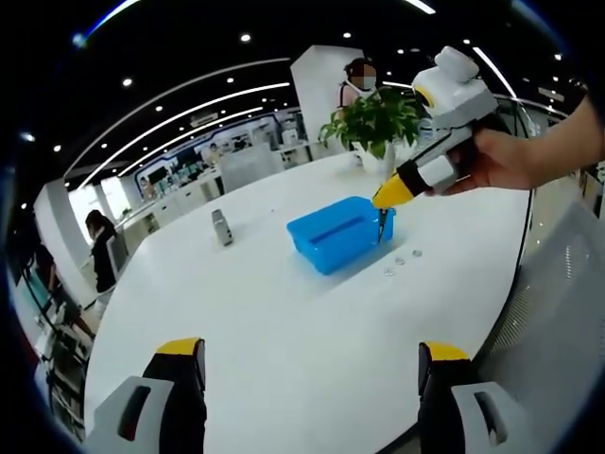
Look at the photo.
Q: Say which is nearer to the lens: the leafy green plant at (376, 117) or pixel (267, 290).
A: pixel (267, 290)
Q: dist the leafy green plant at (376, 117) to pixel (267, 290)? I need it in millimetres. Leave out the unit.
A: 630
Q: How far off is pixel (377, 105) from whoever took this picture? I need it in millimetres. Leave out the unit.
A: 551
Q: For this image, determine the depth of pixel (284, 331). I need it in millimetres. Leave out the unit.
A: 241
